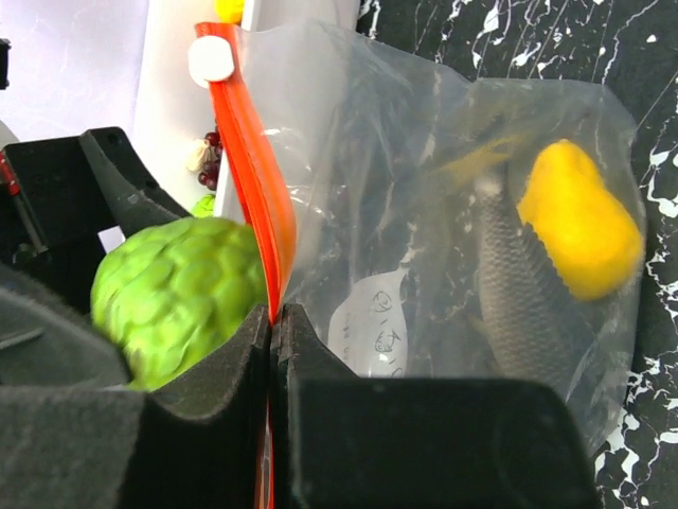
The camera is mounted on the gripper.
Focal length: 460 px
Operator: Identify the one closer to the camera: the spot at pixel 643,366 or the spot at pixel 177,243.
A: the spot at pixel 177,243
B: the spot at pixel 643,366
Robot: A
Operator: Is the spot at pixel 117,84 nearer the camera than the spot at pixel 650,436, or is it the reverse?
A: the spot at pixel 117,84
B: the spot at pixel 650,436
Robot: B
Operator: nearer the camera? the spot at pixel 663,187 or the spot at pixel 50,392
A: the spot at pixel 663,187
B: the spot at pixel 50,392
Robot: B
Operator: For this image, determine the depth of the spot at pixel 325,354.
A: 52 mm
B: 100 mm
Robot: B
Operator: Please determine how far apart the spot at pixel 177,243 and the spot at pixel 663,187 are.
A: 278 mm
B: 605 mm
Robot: A
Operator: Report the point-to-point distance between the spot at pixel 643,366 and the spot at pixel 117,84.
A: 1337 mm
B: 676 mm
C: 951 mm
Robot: B
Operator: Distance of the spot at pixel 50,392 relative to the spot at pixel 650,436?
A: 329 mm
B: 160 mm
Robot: A
